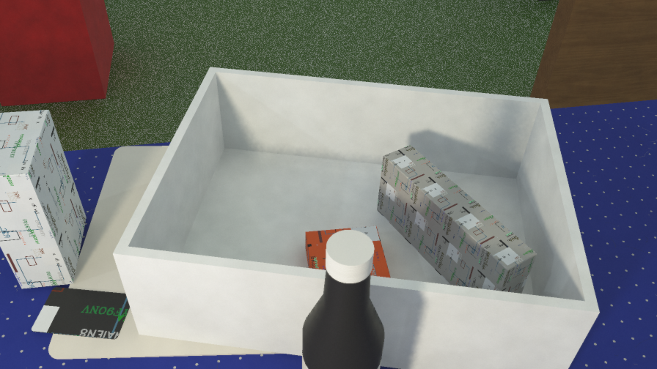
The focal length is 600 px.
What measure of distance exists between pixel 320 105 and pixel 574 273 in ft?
1.162

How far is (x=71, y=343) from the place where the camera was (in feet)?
1.905

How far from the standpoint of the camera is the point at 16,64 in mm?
2059

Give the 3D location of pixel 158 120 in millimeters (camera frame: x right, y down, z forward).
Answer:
(-600, -226, 2124)

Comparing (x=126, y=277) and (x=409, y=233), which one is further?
(x=409, y=233)

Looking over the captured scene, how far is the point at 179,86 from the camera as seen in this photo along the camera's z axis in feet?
7.503

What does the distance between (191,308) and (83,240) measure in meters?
0.207

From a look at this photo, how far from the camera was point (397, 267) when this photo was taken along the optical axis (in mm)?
657

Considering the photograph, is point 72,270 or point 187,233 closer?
point 72,270

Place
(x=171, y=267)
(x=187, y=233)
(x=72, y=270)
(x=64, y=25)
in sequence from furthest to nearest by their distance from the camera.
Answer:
(x=64, y=25), (x=187, y=233), (x=72, y=270), (x=171, y=267)

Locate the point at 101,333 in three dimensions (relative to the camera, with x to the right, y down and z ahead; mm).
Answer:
(-221, 145, 588)

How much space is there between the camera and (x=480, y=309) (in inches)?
19.48

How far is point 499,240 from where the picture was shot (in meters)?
0.575

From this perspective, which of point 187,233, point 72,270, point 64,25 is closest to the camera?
point 72,270

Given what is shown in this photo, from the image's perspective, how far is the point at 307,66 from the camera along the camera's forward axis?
2.412m

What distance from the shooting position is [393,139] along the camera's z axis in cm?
75.4

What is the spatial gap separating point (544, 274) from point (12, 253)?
525 mm

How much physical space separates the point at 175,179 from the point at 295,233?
0.496ft

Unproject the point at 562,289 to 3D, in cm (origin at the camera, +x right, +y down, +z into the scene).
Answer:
(21.1, 9.5, 54.3)

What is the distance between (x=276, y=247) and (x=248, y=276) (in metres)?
0.168

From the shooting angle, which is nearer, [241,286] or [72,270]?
[241,286]

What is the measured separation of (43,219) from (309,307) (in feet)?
0.869

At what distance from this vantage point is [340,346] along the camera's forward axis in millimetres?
410
